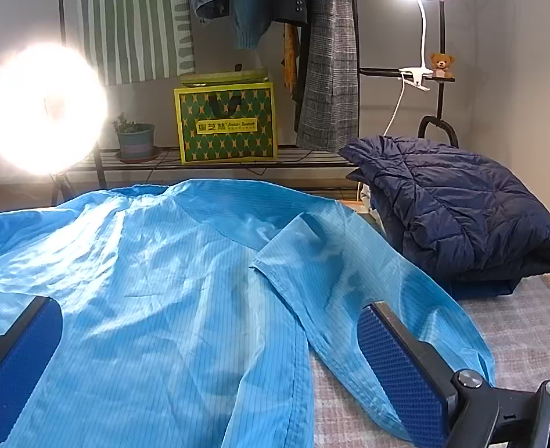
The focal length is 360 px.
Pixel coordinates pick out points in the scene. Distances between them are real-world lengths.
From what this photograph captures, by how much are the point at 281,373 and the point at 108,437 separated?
0.599 feet

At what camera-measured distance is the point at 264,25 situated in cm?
90.9

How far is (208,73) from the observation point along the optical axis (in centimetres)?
127.2

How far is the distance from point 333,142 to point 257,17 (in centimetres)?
42.5

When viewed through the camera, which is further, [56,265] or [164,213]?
[164,213]

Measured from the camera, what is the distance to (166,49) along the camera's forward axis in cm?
111.7

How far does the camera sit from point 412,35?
1.309m

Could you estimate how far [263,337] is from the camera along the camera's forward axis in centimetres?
39.0

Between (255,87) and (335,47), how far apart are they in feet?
1.032

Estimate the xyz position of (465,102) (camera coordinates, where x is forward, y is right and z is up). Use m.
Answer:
(1.573, 0.992, 0.571)

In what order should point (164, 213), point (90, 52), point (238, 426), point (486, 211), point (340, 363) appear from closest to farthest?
point (238, 426) < point (340, 363) < point (486, 211) < point (164, 213) < point (90, 52)

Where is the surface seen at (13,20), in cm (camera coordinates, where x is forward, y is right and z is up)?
(129.2, -132.4, 106.2)

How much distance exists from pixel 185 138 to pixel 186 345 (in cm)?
93.4

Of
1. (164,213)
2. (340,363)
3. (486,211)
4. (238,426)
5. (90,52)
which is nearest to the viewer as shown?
(238,426)

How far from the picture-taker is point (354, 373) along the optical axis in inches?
14.05

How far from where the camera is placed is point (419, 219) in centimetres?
45.2

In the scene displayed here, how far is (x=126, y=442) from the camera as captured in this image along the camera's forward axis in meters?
0.270

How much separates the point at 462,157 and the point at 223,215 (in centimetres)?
46.4

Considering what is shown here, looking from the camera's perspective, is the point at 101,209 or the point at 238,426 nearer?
the point at 238,426

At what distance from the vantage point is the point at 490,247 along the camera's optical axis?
0.402 m

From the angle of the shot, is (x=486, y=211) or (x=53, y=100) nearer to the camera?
(x=486, y=211)

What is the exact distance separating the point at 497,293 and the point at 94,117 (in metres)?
0.961

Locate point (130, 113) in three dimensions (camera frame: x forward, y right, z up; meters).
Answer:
(1.307, -0.565, 0.440)
